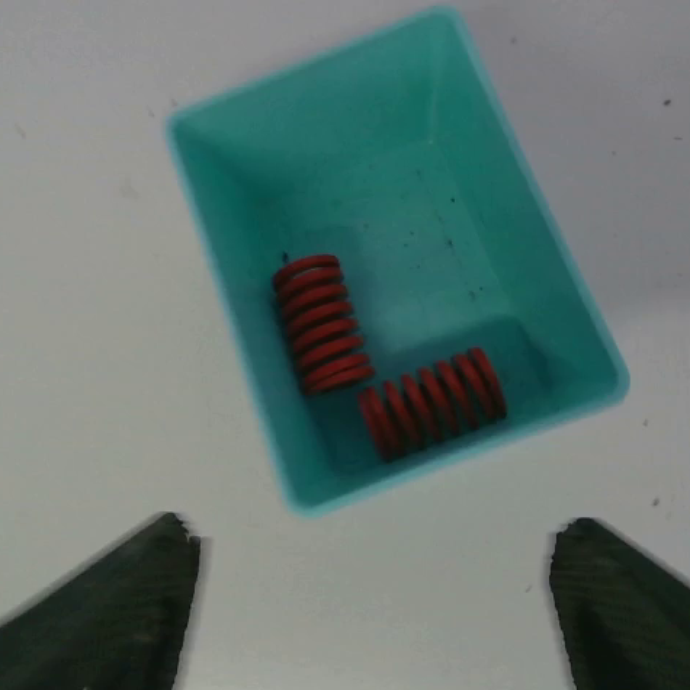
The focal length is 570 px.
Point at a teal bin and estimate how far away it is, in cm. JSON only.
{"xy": [538, 276], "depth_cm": 20.0}
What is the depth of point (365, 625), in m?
0.23
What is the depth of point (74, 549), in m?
0.24
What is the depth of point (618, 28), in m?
0.26
